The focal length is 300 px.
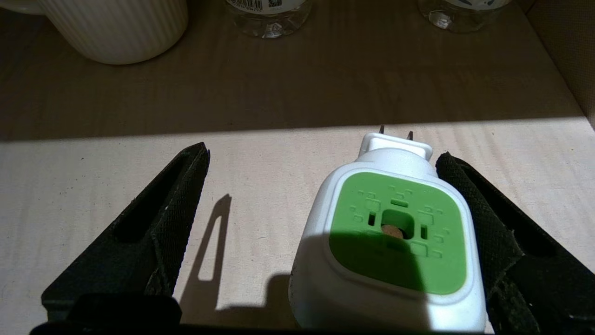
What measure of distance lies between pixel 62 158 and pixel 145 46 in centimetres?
9.4

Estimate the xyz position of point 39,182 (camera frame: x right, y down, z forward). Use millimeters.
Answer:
(-161, 8, 183)

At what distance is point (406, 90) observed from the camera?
0.22m

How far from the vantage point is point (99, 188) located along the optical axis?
181mm

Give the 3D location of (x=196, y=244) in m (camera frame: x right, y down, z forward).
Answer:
(-0.057, 0.042, 0.167)

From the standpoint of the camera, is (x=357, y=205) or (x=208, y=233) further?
(x=208, y=233)

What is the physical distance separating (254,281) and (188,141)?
0.326 feet

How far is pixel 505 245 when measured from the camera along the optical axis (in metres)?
0.07

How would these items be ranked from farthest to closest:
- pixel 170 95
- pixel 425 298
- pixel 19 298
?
pixel 170 95, pixel 19 298, pixel 425 298

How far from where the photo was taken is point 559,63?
22.4cm

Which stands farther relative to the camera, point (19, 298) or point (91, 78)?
point (91, 78)

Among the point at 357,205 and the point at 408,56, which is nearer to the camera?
the point at 357,205

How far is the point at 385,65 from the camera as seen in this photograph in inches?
8.94

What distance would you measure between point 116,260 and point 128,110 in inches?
6.91

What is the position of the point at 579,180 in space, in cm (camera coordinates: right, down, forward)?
(17.4, 0.7, 18.4)

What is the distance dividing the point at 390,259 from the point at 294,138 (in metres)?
0.14

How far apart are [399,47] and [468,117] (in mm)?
78

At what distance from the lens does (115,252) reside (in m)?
0.07

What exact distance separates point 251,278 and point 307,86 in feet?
0.45

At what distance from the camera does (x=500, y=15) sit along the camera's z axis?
0.25 m

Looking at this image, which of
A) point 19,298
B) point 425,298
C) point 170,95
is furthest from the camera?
point 170,95

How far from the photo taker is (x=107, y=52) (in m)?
0.21

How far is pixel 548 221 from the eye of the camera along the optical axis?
17.3 centimetres
